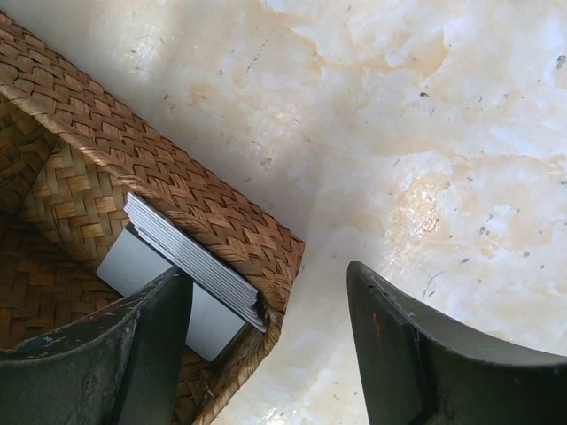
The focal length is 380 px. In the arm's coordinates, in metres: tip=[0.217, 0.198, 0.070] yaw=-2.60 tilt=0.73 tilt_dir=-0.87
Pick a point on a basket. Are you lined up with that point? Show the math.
Basket: at (30, 152)
Where the gripper would land, going straight down: (270, 267)
Gap right in the picture ≈ -0.134 m
Gap up in the picture ≈ 0.045 m
Picture right, in the arm's axes = (cos(yaw), sin(yaw)) = (cos(-2.60), sin(-2.60)) = (-0.857, -0.516)
Picture up, in the arm's axes = (-sin(yaw), cos(yaw)) = (0.516, -0.857)
Move = gap right × picture right + gap up × picture up = -0.134 × (-0.857, -0.516) + 0.045 × (0.516, -0.857) = (0.138, 0.031) m
Goal = tip + move = (0.217, 0.198) + (0.138, 0.031) = (0.355, 0.229) m
Distance to move = √(0.138² + 0.031²) = 0.141 m
Lined up (within 0.02 m)? 0.141 ≥ 0.02, so no
